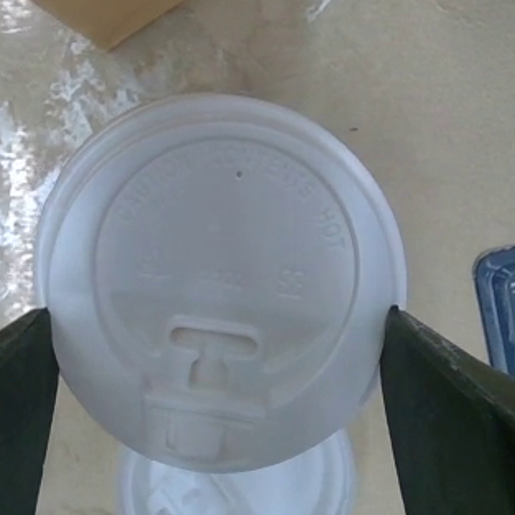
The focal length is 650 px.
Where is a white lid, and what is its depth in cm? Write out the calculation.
Pixel: (219, 252)
Opposite edges: (163, 102), (282, 460)
Size in pixels = √((282 − 163)² + (460 − 102)²) = 377 px
Physical size ≈ 8.5 cm
Depth = focal length × physical size ÷ size in pixels = 650 × 8.5 ÷ 377 = 14.7 cm
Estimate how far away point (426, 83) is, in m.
0.26
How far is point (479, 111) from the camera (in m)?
0.26
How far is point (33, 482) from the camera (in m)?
0.12
